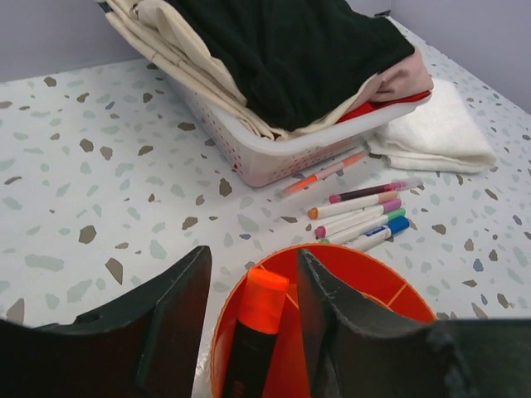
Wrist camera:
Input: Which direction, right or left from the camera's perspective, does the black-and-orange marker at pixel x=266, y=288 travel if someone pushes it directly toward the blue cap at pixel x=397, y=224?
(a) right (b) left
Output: a
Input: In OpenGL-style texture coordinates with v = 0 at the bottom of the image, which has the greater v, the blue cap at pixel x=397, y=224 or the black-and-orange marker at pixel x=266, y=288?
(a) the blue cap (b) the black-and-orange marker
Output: a
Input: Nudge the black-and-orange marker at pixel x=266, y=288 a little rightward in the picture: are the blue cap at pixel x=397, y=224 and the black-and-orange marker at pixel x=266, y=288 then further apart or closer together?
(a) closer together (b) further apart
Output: a
